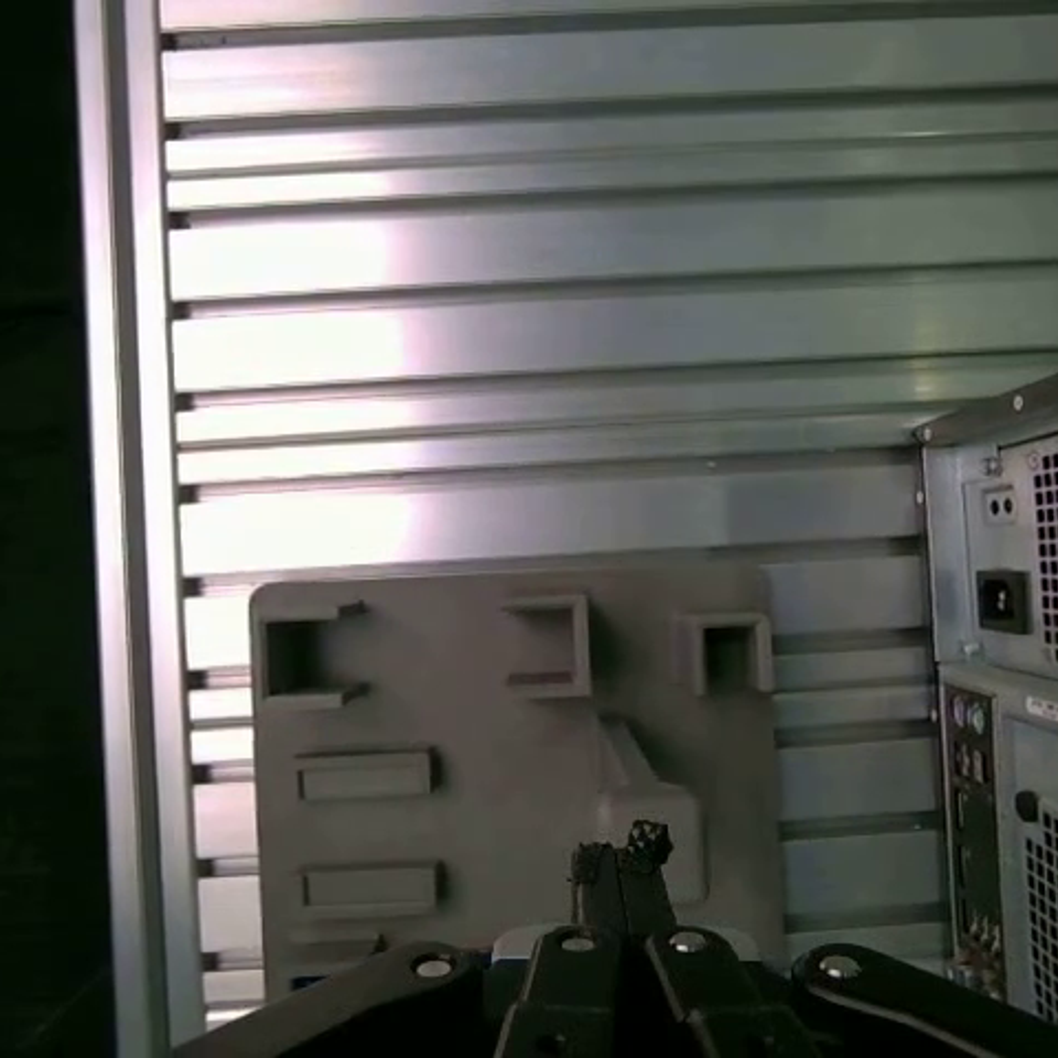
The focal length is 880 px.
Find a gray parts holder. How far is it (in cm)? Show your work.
Pixel: (457, 728)
Opposite edges: (258, 791), (773, 767)
Size in pixels = √((773 - 258)² + (791 - 767)²) = 516 px
Physical size ≈ 21.6 cm
Depth = focal length · physical size / size in pixels = 880 · 21.6 / 516 = 36.8 cm
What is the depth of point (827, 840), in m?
0.371
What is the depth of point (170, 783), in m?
0.367
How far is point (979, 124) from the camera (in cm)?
38.1
